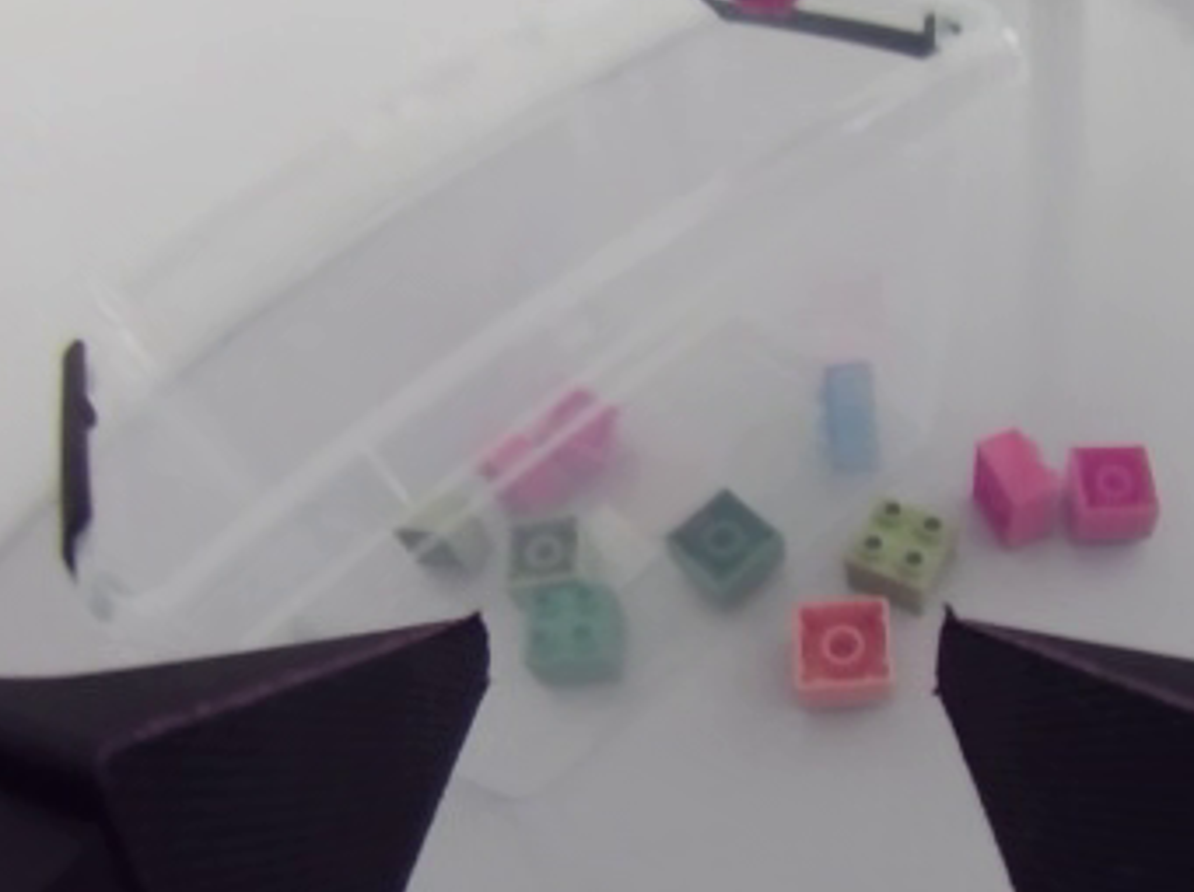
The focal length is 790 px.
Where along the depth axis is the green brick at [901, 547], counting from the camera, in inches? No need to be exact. 11 inches
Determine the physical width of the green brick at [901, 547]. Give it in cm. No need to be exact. 3 centimeters
